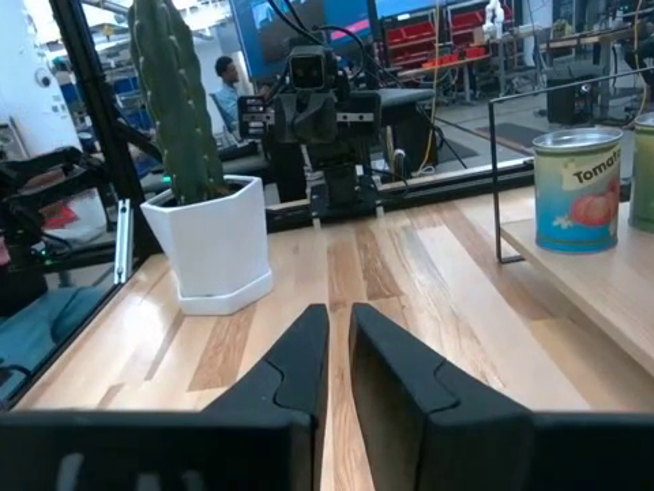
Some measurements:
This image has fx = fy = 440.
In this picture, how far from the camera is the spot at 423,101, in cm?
122.8 centimetres

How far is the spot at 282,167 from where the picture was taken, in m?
1.141 metres

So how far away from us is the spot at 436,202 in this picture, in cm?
75.8 centimetres

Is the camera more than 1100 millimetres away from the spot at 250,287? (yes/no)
No

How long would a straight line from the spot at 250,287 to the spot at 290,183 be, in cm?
66.4 centimetres

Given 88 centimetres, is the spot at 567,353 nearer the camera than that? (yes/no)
Yes

